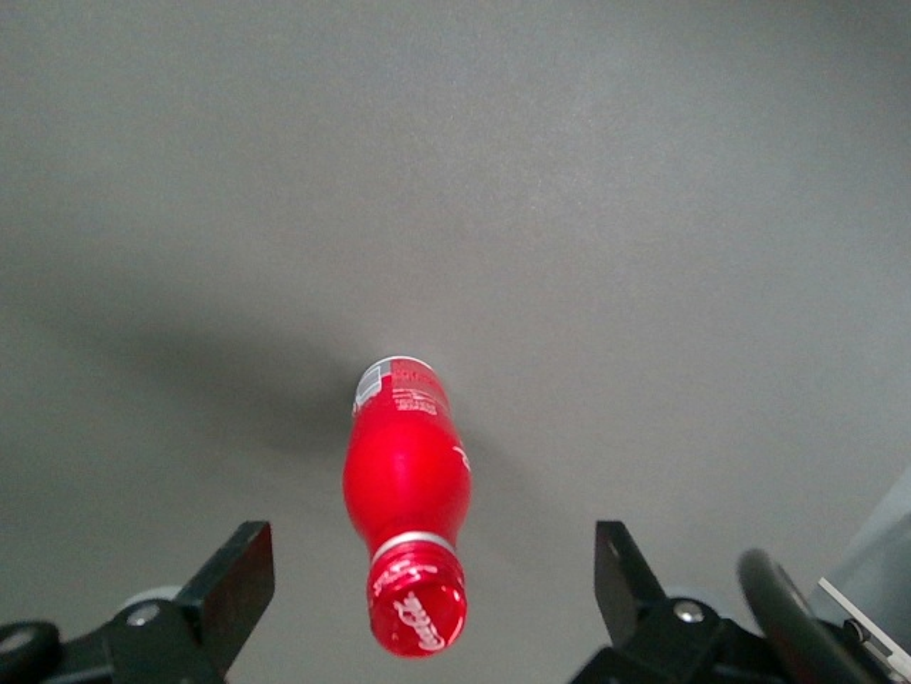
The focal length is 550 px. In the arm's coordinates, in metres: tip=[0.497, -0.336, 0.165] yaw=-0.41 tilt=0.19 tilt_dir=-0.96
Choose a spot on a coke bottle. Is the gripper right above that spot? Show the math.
Coke bottle: at (406, 502)
Going straight down, the gripper lands at: (427, 531)
Error right in the image ≈ -0.005 m
Error up in the image ≈ -0.001 m
Image right, in the arm's axes = (cos(yaw), sin(yaw)) = (cos(-0.41), sin(-0.41)) = (0.917, -0.399)
Image up, in the arm's axes = (-sin(yaw), cos(yaw)) = (0.399, 0.917)
Move = error right * image right + error up * image up = -0.005 * (0.917, -0.399) + (-0.001) * (0.399, 0.917) = (-0.005, 0.001) m
New position = tip + move = (0.497, -0.336) + (-0.005, 0.001) = (0.492, -0.335) m
Distance to move = sqrt((-0.005)^2 + 0.001^2) = 0.005 m
Lined up (within 0.02 m)? 0.005 < 0.02, so yes
